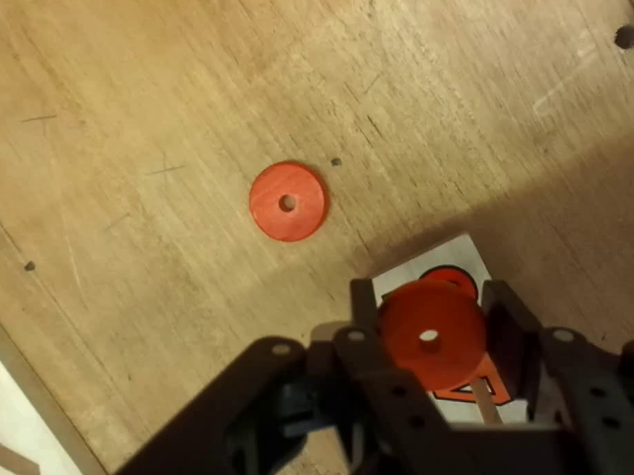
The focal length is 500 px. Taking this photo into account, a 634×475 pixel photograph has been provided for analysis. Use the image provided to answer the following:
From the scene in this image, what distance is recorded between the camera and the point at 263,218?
23.6 centimetres

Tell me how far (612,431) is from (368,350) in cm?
5.2

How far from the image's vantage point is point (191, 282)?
25.7cm

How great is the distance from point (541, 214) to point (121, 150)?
0.201m

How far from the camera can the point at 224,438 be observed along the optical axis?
0.090 metres

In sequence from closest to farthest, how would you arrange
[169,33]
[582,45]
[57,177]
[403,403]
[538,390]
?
[403,403] → [538,390] → [582,45] → [169,33] → [57,177]

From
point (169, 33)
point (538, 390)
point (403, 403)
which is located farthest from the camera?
point (169, 33)

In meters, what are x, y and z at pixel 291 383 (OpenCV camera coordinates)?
(-0.006, 0.032, 0.112)

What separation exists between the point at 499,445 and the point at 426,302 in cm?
7.0

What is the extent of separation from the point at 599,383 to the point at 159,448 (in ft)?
0.273

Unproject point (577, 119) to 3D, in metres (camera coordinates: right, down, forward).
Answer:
(0.114, -0.052, 0.216)

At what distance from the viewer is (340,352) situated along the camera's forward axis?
119 mm

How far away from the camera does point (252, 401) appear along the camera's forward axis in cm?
10.0

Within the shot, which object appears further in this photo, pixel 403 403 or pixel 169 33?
pixel 169 33

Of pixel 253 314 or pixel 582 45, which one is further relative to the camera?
pixel 253 314

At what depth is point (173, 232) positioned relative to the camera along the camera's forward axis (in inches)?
10.02

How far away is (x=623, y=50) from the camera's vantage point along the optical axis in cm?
20.8

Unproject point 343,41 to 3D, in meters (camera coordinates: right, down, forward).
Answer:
(0.012, -0.088, 0.227)

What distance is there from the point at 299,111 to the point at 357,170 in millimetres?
38

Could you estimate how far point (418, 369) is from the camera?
0.522 ft

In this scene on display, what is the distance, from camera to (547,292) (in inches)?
9.04

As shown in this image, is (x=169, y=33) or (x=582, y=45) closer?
(x=582, y=45)

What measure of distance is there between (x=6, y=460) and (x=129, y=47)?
0.227m
